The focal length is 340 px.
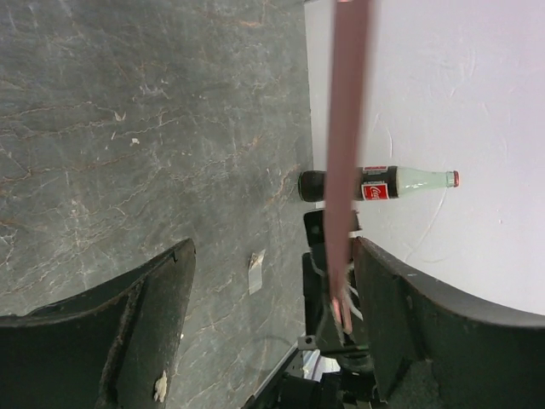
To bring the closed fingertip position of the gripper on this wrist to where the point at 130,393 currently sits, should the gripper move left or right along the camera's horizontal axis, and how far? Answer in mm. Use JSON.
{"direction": "left", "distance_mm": 36}

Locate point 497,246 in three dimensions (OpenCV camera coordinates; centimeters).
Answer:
(44.2, 8.3, 66.5)

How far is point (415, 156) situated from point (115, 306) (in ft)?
2.36

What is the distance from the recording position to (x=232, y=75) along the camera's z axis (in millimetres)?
451

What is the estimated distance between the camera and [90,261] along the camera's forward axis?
258mm

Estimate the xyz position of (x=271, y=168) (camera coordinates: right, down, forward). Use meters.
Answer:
(-0.011, -0.061, 0.553)

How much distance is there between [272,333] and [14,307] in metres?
0.39

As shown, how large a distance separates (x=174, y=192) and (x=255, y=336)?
26.4 centimetres

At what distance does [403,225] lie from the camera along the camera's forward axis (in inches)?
28.63

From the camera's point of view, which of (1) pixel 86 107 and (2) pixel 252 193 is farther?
(2) pixel 252 193

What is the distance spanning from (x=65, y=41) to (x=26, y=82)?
0.154 feet

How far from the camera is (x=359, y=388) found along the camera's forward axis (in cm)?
35.5

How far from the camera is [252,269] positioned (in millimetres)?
486

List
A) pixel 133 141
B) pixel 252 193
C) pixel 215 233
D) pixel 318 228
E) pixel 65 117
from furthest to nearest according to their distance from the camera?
pixel 252 193 → pixel 215 233 → pixel 318 228 → pixel 133 141 → pixel 65 117

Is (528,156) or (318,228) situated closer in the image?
(318,228)

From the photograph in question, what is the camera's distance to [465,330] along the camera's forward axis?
0.06 meters

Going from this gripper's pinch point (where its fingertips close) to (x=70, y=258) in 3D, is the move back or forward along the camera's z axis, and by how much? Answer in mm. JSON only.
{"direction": "forward", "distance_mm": 95}

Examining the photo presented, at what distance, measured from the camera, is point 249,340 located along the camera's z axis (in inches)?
18.71

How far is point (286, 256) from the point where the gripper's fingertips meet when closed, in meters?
0.46

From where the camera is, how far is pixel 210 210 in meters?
0.40

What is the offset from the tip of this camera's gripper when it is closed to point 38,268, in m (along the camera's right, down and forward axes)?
(-0.160, 0.024, 0.075)

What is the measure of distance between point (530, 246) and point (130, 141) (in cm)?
72.6

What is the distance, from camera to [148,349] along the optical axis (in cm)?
9.7

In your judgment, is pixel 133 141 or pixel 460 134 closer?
pixel 133 141

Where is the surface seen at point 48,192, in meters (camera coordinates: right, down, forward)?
(-0.161, -0.009, 0.231)

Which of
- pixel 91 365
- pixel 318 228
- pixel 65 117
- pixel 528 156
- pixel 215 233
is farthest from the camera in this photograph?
pixel 528 156

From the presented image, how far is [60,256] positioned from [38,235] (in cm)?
2.2
